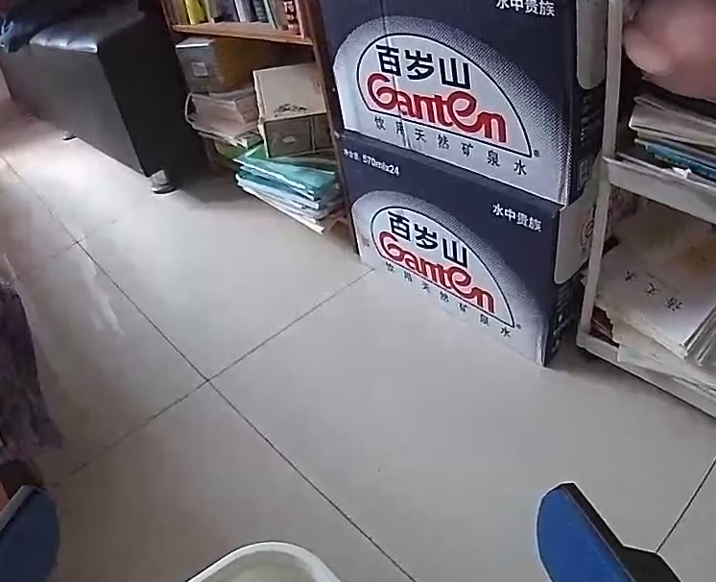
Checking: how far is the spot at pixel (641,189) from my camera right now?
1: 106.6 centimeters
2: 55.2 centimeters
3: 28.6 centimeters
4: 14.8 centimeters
2
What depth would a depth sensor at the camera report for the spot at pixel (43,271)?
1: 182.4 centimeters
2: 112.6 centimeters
2
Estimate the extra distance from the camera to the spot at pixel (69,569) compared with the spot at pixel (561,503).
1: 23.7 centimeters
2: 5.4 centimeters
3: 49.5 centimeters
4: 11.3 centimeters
3
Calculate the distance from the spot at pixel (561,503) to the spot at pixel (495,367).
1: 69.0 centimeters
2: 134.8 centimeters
1
